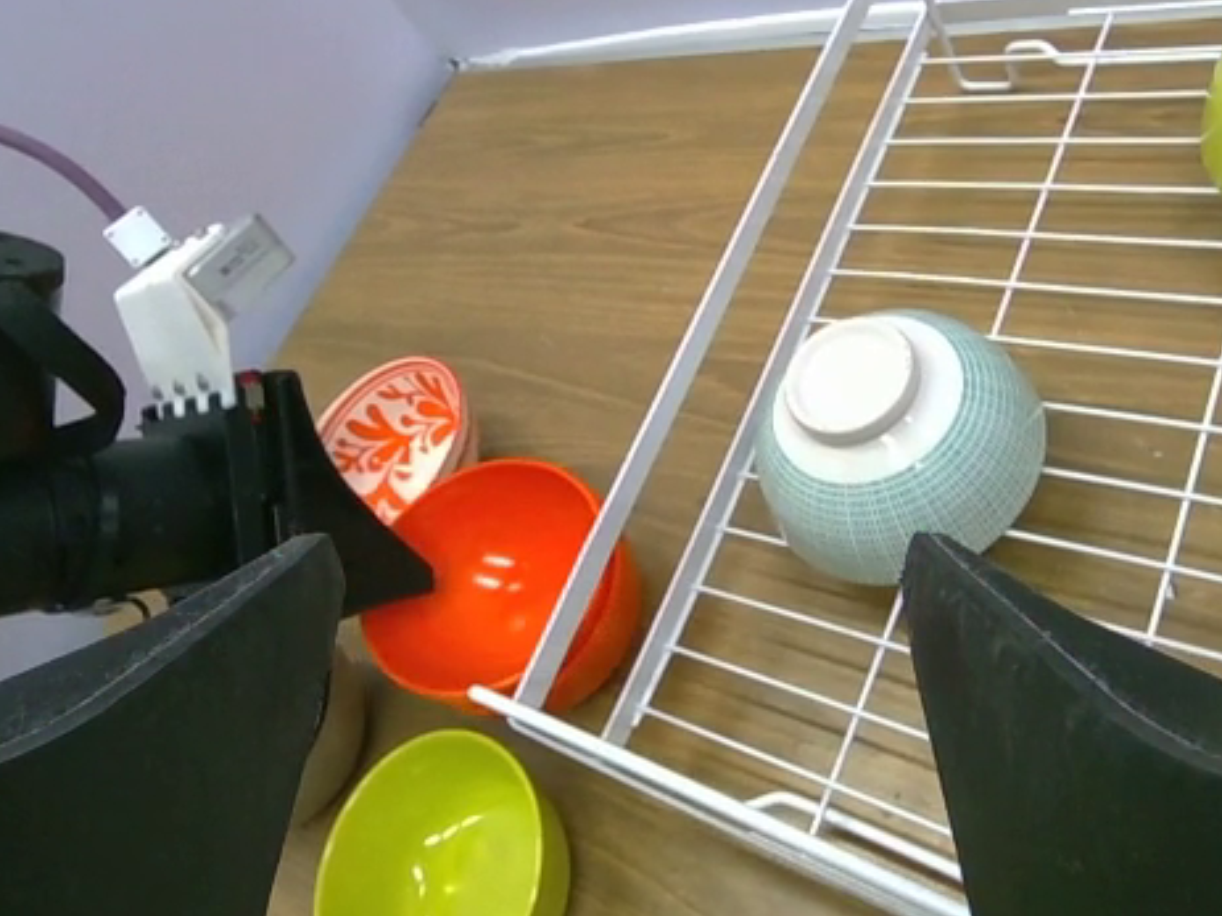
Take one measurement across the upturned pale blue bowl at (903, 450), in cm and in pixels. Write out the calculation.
Real span: about 10.4 cm
Edges: (764, 491), (1033, 388)
Span in pixels = sqrt((1033 - 764)^2 + (491 - 388)^2) = 288 px
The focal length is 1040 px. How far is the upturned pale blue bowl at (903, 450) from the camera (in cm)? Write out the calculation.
Depth = focal length * real span / span in pixels = 1040 * 10.4 / 288 = 37.6 cm
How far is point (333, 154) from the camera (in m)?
0.83
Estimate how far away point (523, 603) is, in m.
0.47
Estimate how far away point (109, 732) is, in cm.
8.8
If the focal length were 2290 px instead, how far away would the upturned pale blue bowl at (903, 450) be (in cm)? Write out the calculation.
Depth = focal length * real span / span in pixels = 2290 * 10.4 / 288 = 82.7 cm
